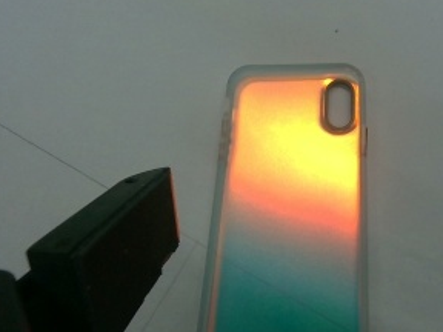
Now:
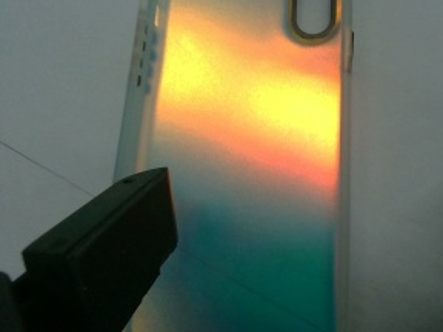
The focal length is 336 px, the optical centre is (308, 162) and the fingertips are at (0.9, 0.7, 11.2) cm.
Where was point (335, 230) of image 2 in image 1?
[357, 262]
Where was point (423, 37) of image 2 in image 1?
[415, 130]
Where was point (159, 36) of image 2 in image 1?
[233, 126]
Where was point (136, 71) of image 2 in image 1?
[221, 153]
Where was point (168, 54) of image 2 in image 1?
[239, 139]
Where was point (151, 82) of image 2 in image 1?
[228, 159]
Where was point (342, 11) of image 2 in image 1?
[359, 112]
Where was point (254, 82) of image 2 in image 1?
[299, 160]
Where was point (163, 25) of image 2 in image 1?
[236, 119]
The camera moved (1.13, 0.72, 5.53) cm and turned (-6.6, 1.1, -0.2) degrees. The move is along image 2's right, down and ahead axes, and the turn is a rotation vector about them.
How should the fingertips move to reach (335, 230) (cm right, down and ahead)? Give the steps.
Same point in image 1: (357, 262)
Lens distortion: small
Without the rotation = (357, 262) rotated by (6.6, -1.1, 0.2) degrees = (349, 221)
Parallax in x = 349 - 335 = 14 px
Pixels from centre = 349 - 308 = 41 px
Depth = (focal length * move right - pixels from centre * move ahead) / parallax = (336 * 1.13 - 41 * 5.53) / 14 = (379.68 - 226.73) / 14 = 152.95 / 14 = 10.9 cm
Right of the camera = (x - centre x) * depth / focal length = (335 - 308) * 10.9 / 336 = 0.9 cm
Down from the camera = (y - centre y) * depth / focal length = (230 - 162) * 10.9 / 336 = 2.2 cm
Offset = (right, down, depth) - fingertips = (0.9, 2.2, 10.9) - (0.9, 0.7, 11.2) = (0.0, 1.5, -0.3) cm
Between the fingers? maybe
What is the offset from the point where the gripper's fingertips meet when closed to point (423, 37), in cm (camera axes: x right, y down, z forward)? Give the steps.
Same point in image 1: (415, 130)
Lens distortion: small
Without the rotation = (415, 130) rotated by (6.6, -1.1, 0.2) degrees = (410, 91)
Parallax in y = 91 - 37 = 54 px
Pixels from centre = 91 - 162 = -71 px
Depth = (focal length * move down - pixels from centre * move ahead) / parallax = (336 * 0.72 - (-71) * 5.53) / 54 = (241.92 - (-392.63)) / 54 = 634.55 / 54 = 11.8 cm
Right of the camera = (x - centre x) * depth / focal length = (423 - 308) * 11.8 / 336 = 4.0 cm
Down from the camera = (y - centre y) * depth / focal length = (37 - 162) * 11.8 / 336 = -4.4 cm
Offset = (right, down, depth) - fingertips = (4.0, -4.4, 11.8) - (0.9, 0.7, 11.2) = (3.1, -5.1, 0.6) cm
Between the fingers? no
